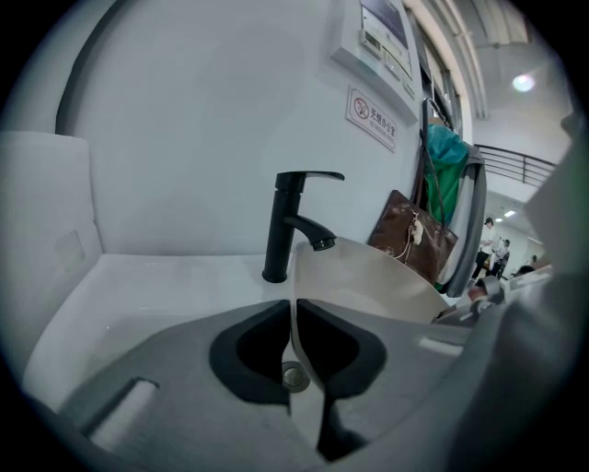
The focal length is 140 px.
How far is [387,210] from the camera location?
447 millimetres

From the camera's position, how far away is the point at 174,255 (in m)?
0.234

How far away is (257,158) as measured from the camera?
24.6cm

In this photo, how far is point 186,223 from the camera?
8.98 inches

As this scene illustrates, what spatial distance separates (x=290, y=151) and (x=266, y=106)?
105 mm

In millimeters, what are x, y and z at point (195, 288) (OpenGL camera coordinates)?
(-149, -82, -176)

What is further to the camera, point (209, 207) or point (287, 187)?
point (209, 207)

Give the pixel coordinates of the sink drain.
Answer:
[295,376]

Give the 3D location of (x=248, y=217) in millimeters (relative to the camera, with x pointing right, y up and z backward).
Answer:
(-93, 34, -278)

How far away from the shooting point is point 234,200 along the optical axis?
25.5cm

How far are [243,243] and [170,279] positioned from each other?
0.509ft

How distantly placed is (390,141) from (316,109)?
0.313 metres

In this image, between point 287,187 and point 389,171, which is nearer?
point 287,187

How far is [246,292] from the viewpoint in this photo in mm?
200

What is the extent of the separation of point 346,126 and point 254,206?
312mm

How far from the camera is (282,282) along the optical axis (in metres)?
0.236

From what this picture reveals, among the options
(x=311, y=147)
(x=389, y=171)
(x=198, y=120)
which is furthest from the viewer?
(x=389, y=171)

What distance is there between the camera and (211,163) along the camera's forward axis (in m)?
0.215
